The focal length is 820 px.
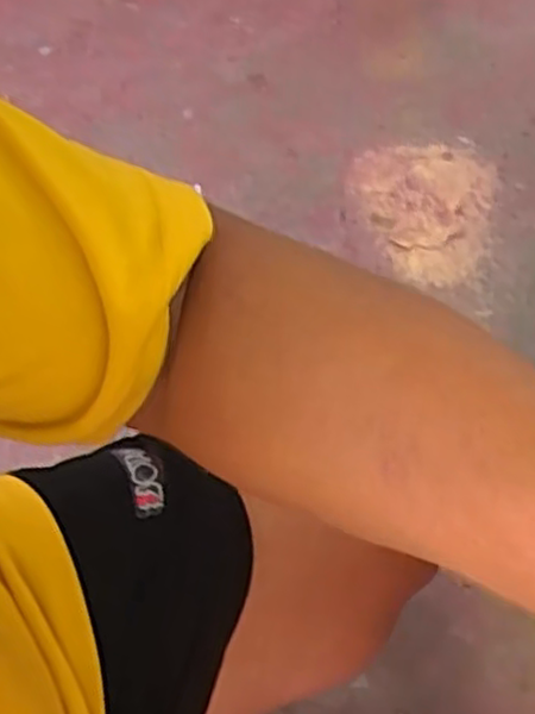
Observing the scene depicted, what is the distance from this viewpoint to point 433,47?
1.334m

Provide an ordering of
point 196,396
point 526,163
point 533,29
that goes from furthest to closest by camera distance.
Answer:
point 533,29, point 526,163, point 196,396

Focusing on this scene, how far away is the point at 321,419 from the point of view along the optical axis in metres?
0.255

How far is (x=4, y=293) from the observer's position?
0.851 ft

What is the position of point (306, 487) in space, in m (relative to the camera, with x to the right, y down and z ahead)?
(0.013, 0.042, 0.269)

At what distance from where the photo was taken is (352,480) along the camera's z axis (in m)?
0.250

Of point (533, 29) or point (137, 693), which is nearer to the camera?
point (137, 693)

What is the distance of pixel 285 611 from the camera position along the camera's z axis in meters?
0.536

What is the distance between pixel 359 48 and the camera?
136.3 centimetres

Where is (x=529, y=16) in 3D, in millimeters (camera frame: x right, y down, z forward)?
(445, -578, 1345)

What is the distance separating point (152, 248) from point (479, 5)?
1312 millimetres

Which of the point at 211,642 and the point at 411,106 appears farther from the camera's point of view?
the point at 411,106

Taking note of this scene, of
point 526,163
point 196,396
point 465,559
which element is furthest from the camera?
point 526,163

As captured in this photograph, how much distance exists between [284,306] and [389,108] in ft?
3.547

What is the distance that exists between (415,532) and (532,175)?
1.009m

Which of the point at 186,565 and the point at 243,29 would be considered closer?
the point at 186,565

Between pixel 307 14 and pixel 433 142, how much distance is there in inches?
16.06

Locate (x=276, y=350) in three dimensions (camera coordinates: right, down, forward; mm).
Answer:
(3, -2, 263)

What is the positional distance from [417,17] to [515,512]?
132.2 centimetres

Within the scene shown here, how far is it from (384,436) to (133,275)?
97mm

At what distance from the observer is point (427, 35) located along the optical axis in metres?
1.352

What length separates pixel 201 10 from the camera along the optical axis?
4.774 ft

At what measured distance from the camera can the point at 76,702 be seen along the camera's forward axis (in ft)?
1.559
